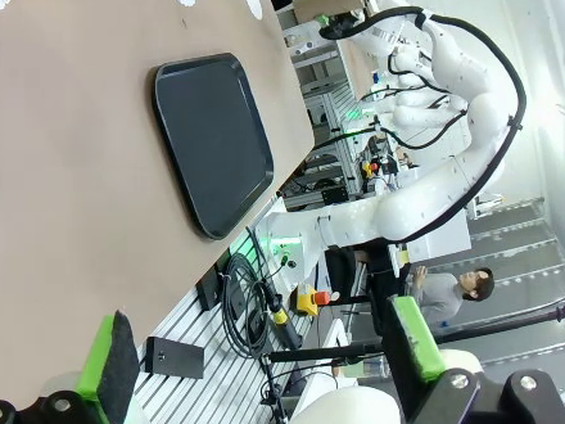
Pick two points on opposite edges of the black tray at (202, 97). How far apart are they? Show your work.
Real size ≈ 26.7 cm
Opposite edges: (189, 60), (242, 217)
Size in the image = √((242 - 189)² + (217 - 60)²) = 166 px
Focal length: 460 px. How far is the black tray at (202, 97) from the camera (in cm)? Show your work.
Depth = focal length × real size / size in the image = 460 × 26.7 / 166 = 74.0 cm
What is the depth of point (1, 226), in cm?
35.9
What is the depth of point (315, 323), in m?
1.40
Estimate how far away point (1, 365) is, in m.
0.32
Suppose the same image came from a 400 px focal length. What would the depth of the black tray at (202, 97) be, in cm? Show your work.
Depth = focal length × real size / size in the image = 400 × 26.7 / 166 = 64.3 cm
